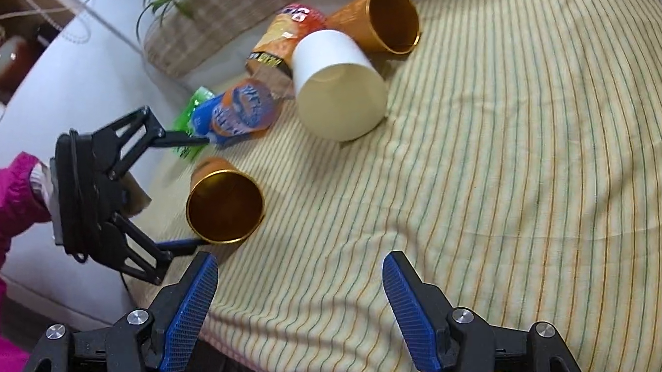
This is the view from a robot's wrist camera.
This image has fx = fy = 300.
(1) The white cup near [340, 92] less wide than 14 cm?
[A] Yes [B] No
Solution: A
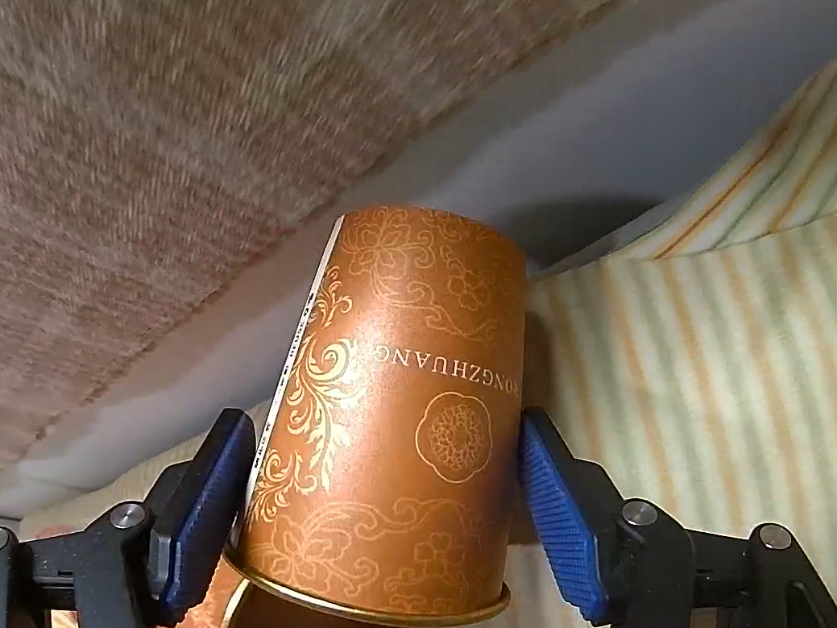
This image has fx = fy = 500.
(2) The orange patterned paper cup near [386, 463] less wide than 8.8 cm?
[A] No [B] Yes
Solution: B
